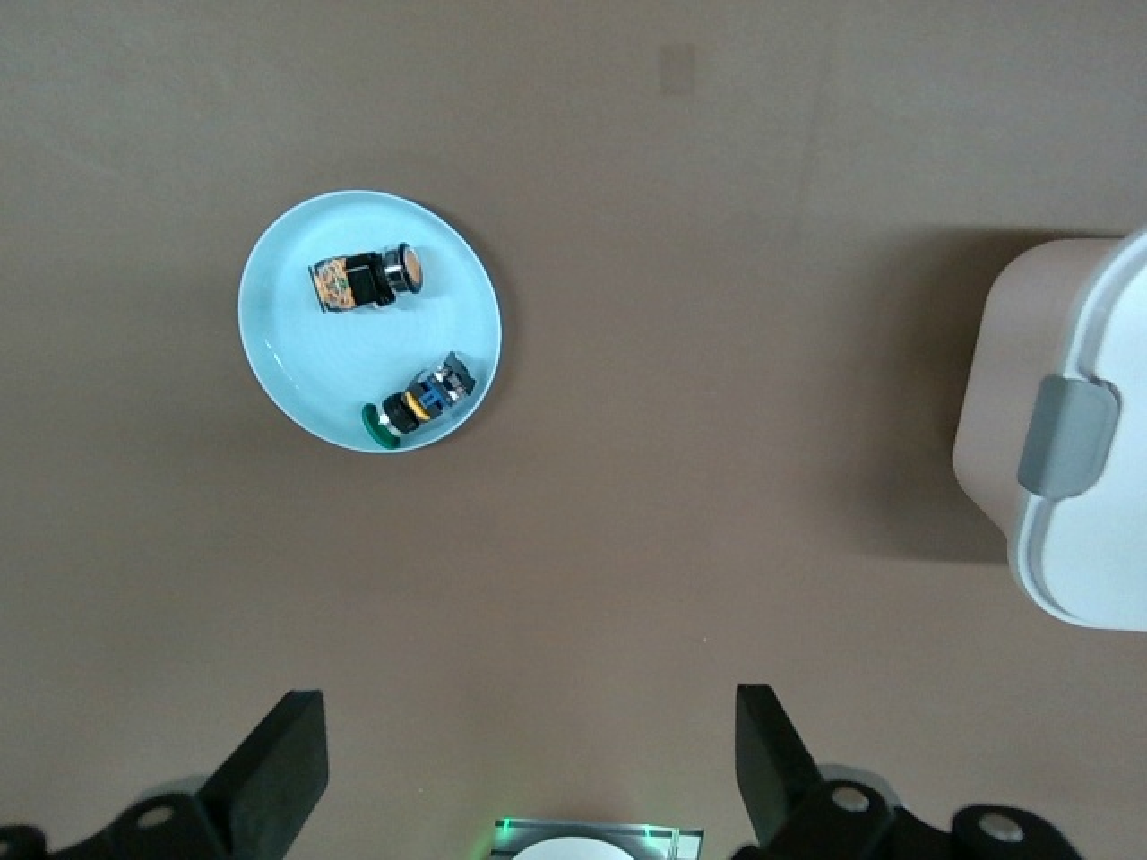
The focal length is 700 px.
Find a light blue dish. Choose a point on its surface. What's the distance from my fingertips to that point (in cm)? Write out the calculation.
Where the fingertips would meet: pixel (535, 700), depth ≈ 16.4 cm
Light blue dish: pixel (319, 362), depth ≈ 51.6 cm
Forward = object depth − fingertip depth = 51.6 − 16.4 = 35.2 cm
Right of the fingertips ≈ -18.3 cm
Down from the fingertips ≈ -11.8 cm
Distance = √(forward² + right² + down²) = √(35.2² + (-18.3)² + (-11.8)²) = 41.4 cm
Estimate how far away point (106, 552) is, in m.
0.572
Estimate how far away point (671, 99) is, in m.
0.452
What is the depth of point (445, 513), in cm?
55.3
